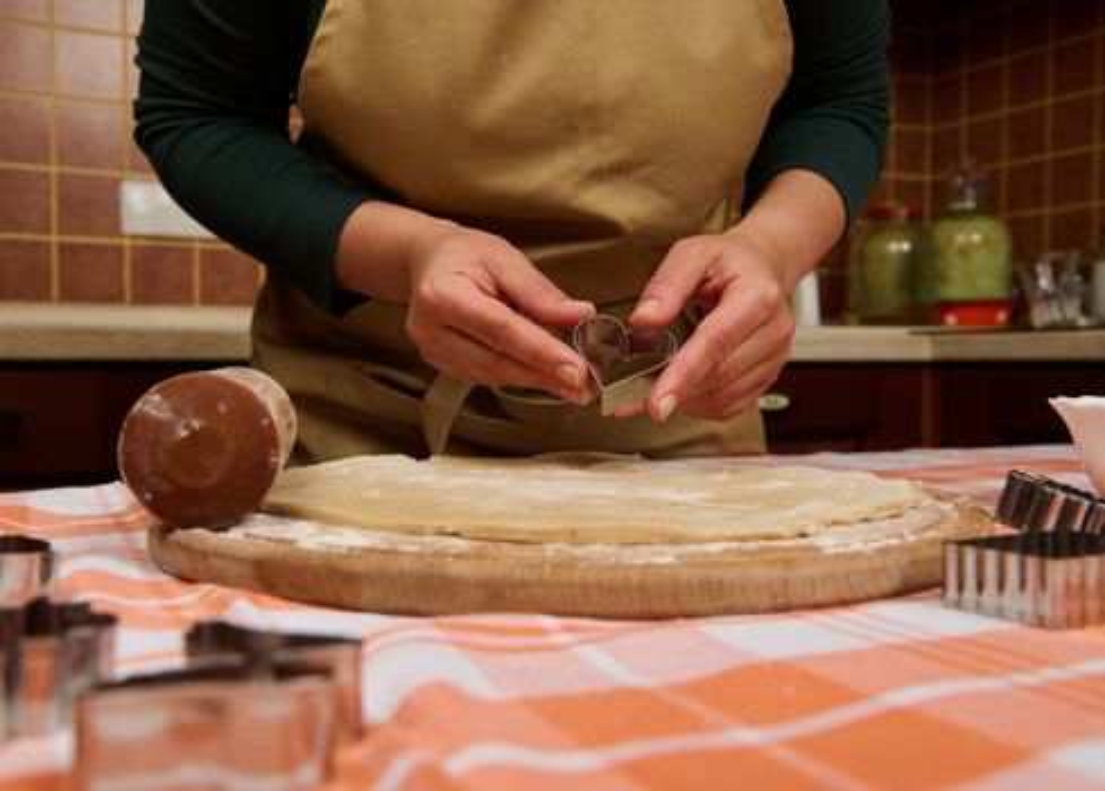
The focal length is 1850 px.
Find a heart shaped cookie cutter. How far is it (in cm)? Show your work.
Pixel: (622, 360)
Endpoints: (575, 328), (654, 380)
Apparent size = √((654 − 575)² + (380 − 328)²) = 95 px
Real size ≈ 5.8 cm
Distance from the camera = focal length × real size / apparent size = 1850 × 5.8 / 95 = 112.9 cm
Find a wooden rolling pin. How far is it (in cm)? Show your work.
Pixel: (206, 446)
Endpoints: (129, 487), (290, 398)
Apparent size = √((290 − 129)² + (487 − 398)²) = 184 px
Real size ≈ 8.9 cm
Distance from the camera = focal length × real size / apparent size = 1850 × 8.9 / 184 = 89.5 cm
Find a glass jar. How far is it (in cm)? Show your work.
Pixel: (972, 256)
Endpoints: (966, 159), (977, 324)
Apparent size = √((977 − 966)² + (324 − 159)²) = 165 px
Real size ≈ 22.3 cm
Distance from the camera = focal length × real size / apparent size = 1850 × 22.3 / 165 = 250.0 cm
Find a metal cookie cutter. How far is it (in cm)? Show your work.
Pixel: (290, 652)
Endpoints: (193, 627), (360, 690)
Apparent size = √((360 − 193)² + (690 − 627)²) = 178 px
Real size ≈ 6.4 cm
Distance from the camera = focal length × real size / apparent size = 1850 × 6.4 / 178 = 66.5 cm
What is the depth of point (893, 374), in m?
2.24
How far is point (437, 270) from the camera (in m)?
1.03
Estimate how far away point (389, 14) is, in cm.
117.7
